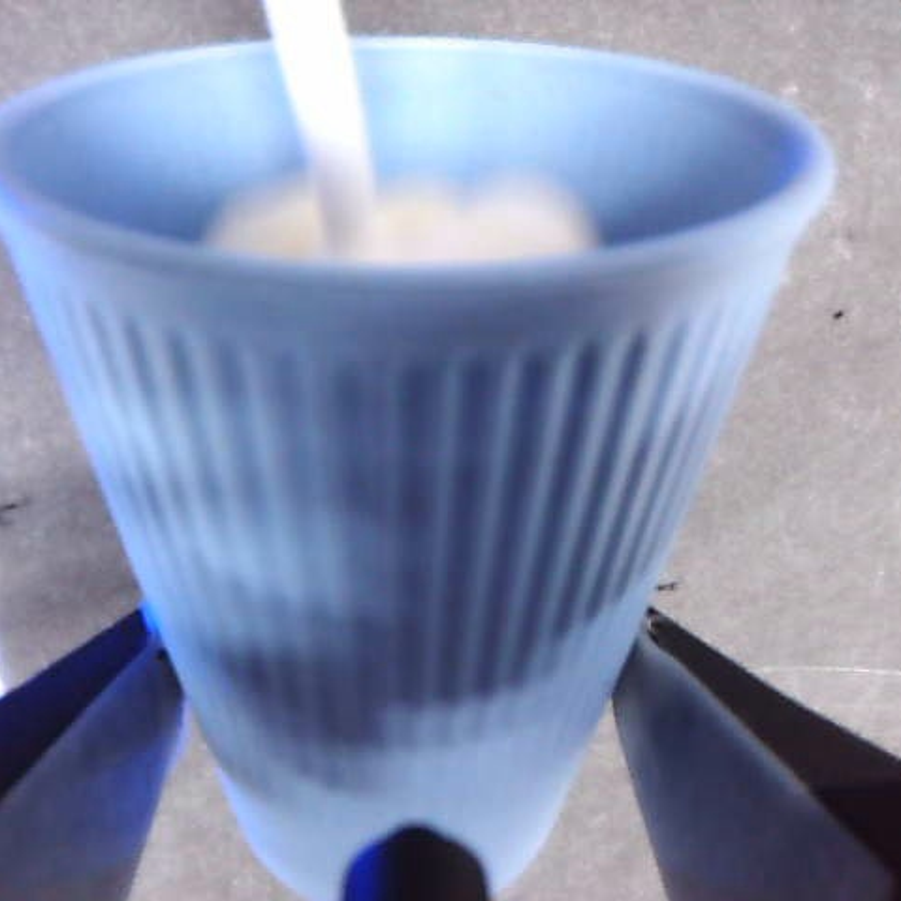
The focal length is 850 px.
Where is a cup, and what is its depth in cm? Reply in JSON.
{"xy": [397, 488], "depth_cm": 6.4}
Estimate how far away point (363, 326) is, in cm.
5.5
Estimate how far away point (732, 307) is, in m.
0.063
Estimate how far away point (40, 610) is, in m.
0.178
